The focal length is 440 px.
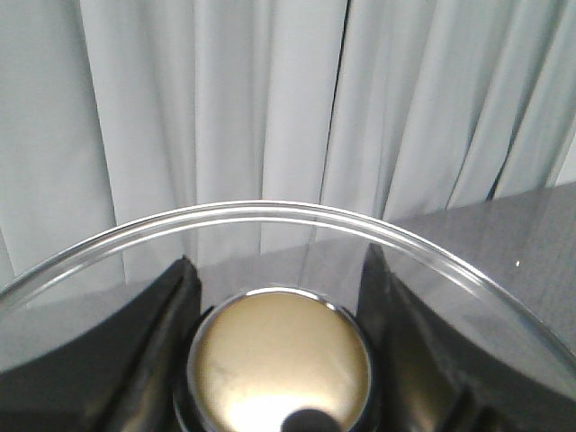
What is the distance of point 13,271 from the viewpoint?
508 millimetres

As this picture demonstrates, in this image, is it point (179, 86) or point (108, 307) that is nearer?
point (179, 86)

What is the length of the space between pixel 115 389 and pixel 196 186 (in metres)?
0.50

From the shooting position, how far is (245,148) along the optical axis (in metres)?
0.57

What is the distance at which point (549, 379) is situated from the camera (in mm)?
153

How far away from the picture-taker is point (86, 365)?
7.0 cm

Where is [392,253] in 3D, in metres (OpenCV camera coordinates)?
(0.046, 0.025, 0.197)

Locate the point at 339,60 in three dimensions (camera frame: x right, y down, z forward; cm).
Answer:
(6.4, -17.1, 55.9)

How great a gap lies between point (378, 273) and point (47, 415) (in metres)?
0.08

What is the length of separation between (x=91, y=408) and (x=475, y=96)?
713 millimetres

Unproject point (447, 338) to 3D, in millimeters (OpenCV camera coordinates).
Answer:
(29, 26, 82)

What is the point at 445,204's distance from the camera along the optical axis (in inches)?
30.97

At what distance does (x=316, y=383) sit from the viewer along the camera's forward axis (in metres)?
0.09

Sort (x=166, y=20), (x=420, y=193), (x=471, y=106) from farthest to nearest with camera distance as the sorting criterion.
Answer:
(x=420, y=193)
(x=471, y=106)
(x=166, y=20)

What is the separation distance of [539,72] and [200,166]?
22.14 inches

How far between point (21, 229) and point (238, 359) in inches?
19.00

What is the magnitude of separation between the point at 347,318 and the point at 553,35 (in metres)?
0.76

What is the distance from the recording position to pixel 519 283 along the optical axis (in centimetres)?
62.0

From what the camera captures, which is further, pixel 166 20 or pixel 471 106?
pixel 471 106

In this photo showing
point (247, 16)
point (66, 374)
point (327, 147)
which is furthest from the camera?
point (327, 147)

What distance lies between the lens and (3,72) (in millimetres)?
406

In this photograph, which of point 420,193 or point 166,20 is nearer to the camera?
point 166,20

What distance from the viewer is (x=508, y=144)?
0.76 metres
